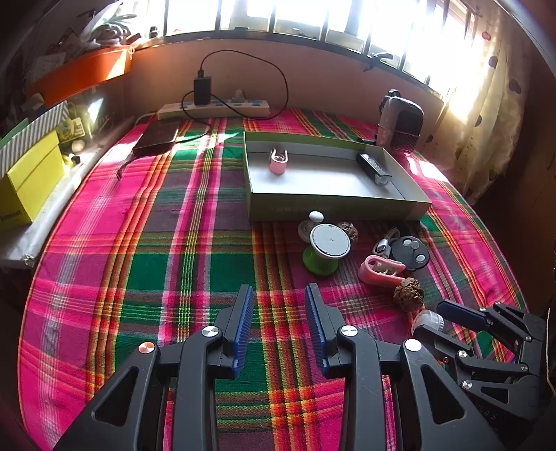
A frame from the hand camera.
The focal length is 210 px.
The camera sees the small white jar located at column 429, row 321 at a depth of 0.135 m.
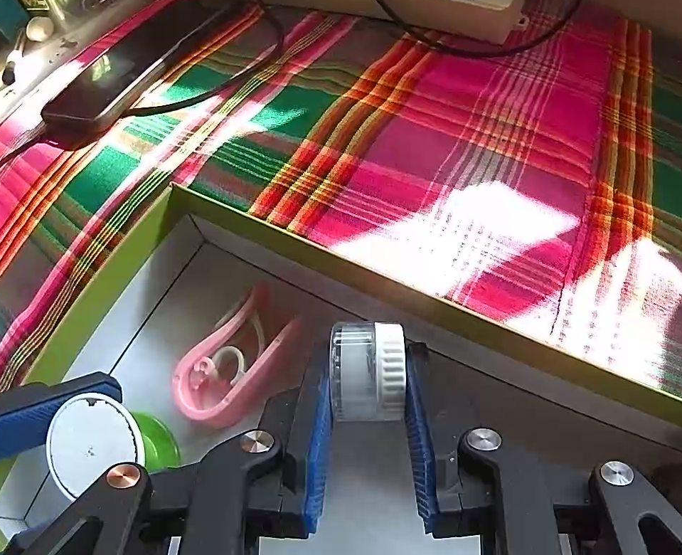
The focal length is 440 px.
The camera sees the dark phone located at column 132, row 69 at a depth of 0.232 m.
